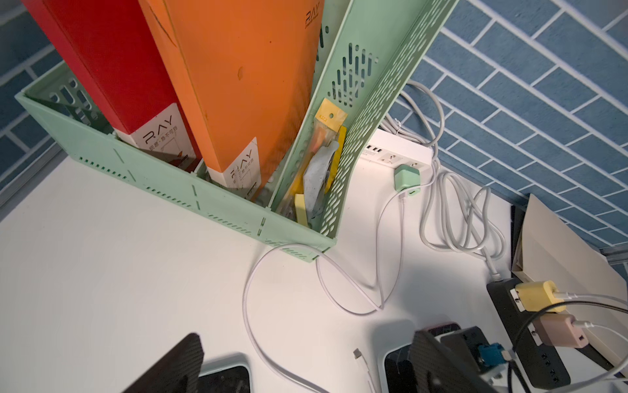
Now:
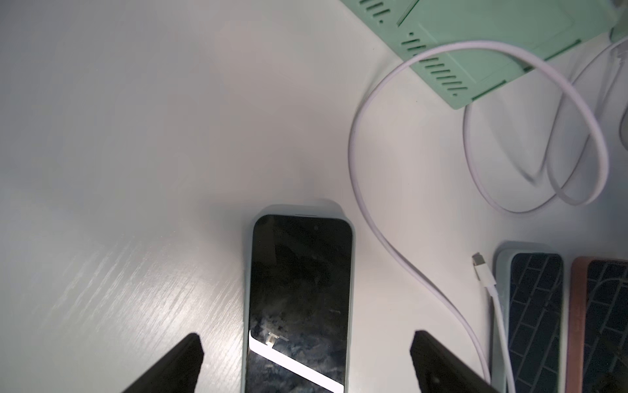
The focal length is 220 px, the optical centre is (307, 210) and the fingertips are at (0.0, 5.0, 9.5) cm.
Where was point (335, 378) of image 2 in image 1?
out of view
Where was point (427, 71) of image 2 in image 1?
[283, 250]
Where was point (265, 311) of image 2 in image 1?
out of view
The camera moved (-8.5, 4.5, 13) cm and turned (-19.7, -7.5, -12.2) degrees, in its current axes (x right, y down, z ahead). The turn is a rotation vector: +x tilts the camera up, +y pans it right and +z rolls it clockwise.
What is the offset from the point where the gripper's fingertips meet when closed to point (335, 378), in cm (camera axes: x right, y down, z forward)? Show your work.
Match in image 1: out of view, so can't triangulate
Estimated depth: about 15.7 cm
Right of the camera: about 2.1 cm
Down from the camera: about 11.2 cm
From the fingertips = (right, down, depth) - fingertips = (2.1, 11.2, 15.7) - (0.0, 5.0, 9.5) = (2.1, 6.2, 6.2) cm
Would the fingertips close on that exact spot? no
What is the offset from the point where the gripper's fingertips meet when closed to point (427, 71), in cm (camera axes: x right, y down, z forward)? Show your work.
Match in image 1: (283, 250)
Lens distortion: small
With the camera's turn undone = (283, 250) rotated by (19.7, 7.5, 12.2) degrees = (312, 171)
Parallax in x = 312 - 427 = -115 px
Pixels from centre = 312 - 307 = 5 px
Depth = (focal length * move right - pixels from centre * move ahead) / parallax = (220 * (-8.5) - 5 * 13) / (-115) = (-1870 - 65) / (-115) = -1935 / (-115) = 16.8 cm
Right of the camera: about 9.1 cm
Down from the camera: about -9.9 cm
From the fingertips = (right, down, depth) - fingertips = (9.1, -9.9, 16.8) - (0.0, 5.0, 9.5) = (9.1, -14.9, 7.3) cm
Would the fingertips close on that exact spot? no
